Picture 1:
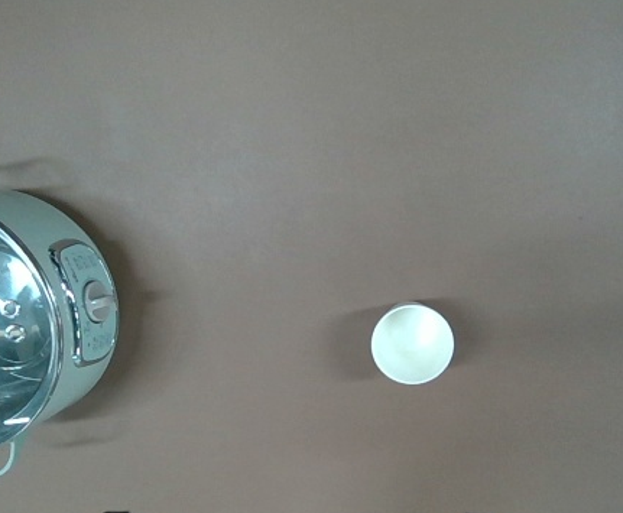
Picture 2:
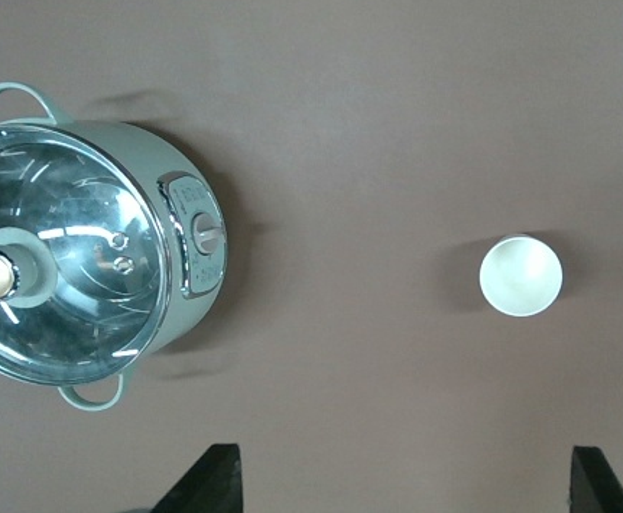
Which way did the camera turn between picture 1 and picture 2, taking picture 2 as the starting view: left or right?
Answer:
right
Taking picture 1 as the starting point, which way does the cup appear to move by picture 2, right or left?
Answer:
right
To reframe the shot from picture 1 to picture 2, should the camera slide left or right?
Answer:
left
